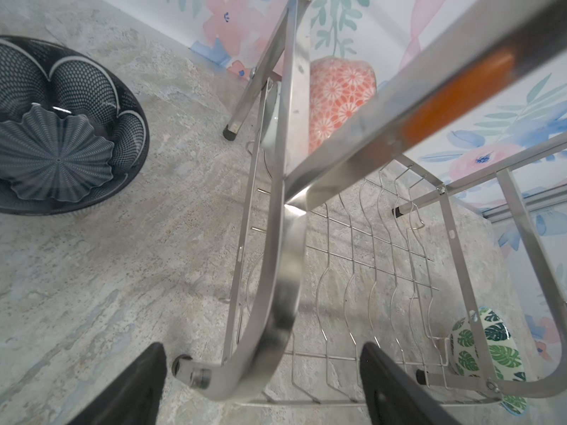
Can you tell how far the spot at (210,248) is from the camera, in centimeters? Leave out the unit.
22.5

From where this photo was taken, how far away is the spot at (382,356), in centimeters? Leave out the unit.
8.5

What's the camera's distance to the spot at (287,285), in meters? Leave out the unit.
0.085

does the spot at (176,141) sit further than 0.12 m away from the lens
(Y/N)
Y

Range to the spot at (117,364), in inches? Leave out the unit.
6.2

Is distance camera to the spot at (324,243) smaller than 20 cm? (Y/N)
N

